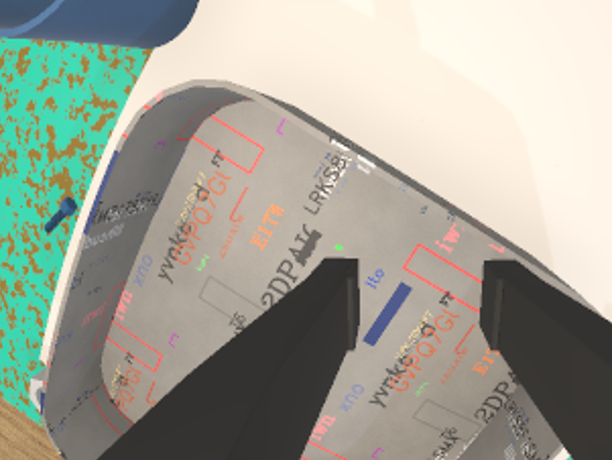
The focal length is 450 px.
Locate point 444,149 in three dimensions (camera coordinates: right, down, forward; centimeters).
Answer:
(6.6, -3.9, 20.5)

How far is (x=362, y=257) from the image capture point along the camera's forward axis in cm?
21.9

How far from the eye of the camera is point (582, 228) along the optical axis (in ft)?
0.654

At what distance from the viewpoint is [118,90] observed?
0.231 metres

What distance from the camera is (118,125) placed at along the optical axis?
0.764ft

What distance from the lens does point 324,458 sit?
24.9 cm

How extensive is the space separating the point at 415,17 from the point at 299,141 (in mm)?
83

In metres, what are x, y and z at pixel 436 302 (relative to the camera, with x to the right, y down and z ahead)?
(0.065, 0.037, 0.218)

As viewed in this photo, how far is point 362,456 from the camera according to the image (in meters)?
0.244

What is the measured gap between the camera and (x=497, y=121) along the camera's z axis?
0.198 metres

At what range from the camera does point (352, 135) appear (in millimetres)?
212

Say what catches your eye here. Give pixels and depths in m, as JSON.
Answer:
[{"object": "bolt", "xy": [57, 216], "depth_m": 0.245}, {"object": "bin", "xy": [234, 247], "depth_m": 0.230}]
